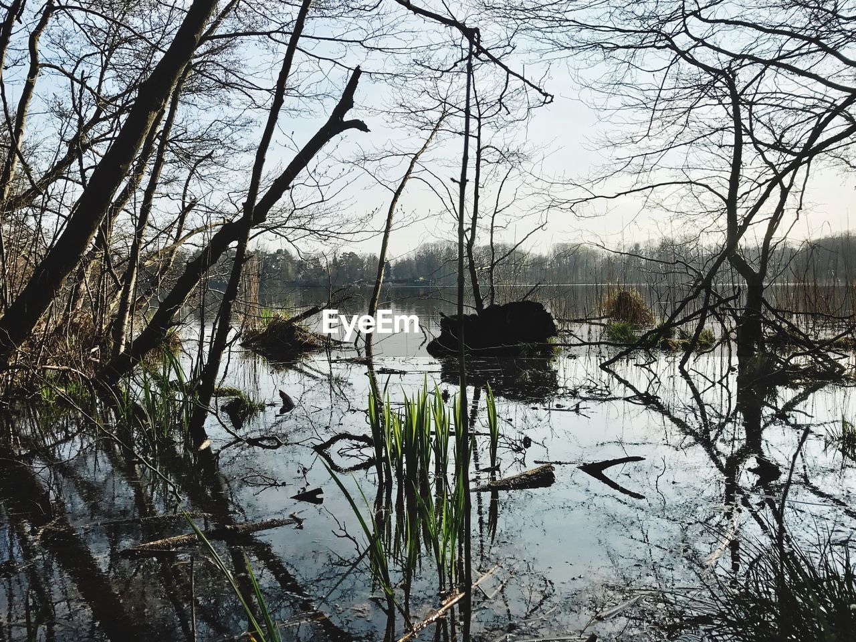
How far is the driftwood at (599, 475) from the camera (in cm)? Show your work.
Endpoints: (577, 467), (645, 497)
Actual size ≈ 42.3 cm
Apparent size = √((645 - 577)² + (497 - 467)²) = 74 px
Focal length ≈ 650 px
Distance from the camera = focal length × actual size / apparent size = 650 × 42.3 / 74 = 371.6 cm
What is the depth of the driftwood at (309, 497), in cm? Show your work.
Endpoints: (290, 497), (323, 490)
Actual size ≈ 16.8 cm
Apparent size = √((323 - 290)² + (497 - 490)²) = 34 px
Distance from the camera = focal length × actual size / apparent size = 650 × 16.8 / 34 = 321.2 cm
